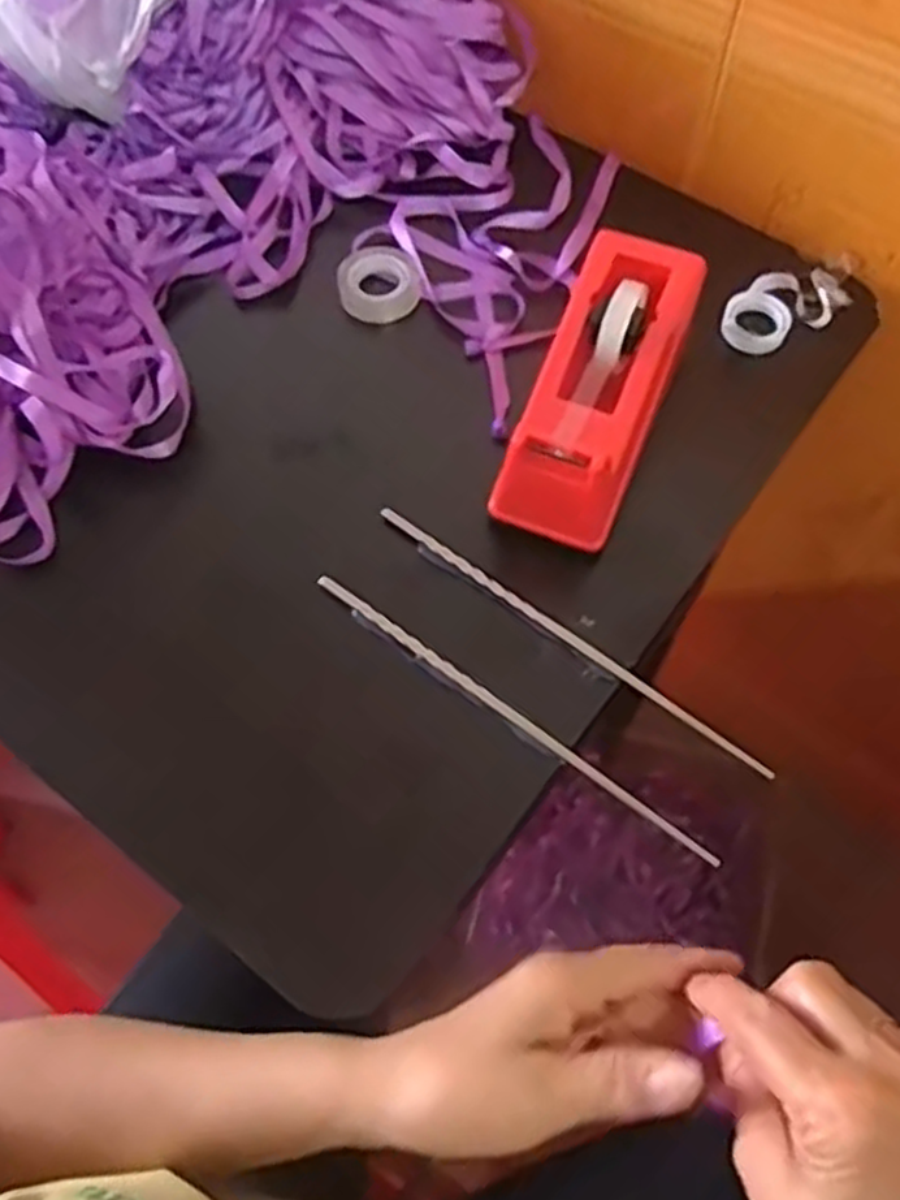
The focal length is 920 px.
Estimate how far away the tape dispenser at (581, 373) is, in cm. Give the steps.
Endpoints: (654, 243), (541, 537)
Real size ≈ 15.8 cm
Size in the image = √((654 - 541)² + (537 - 243)²) = 315 px
Distance = focal length × real size / size in the image = 920 × 15.8 / 315 = 46.1 cm
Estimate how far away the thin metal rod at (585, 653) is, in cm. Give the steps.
Endpoints: (380, 513), (775, 775)
Real size ≈ 22.8 cm
Size in the image = √((775 - 380)² + (775 - 513)²) = 474 px
Distance = focal length × real size / size in the image = 920 × 22.8 / 474 = 44.3 cm
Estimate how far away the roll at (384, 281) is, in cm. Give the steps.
Endpoints: (336, 284), (422, 285)
Real size ≈ 5.0 cm
Size in the image = √((422 - 336)² + (285 - 284)²) = 86 px
Distance = focal length × real size / size in the image = 920 × 5.0 / 86 = 53.5 cm
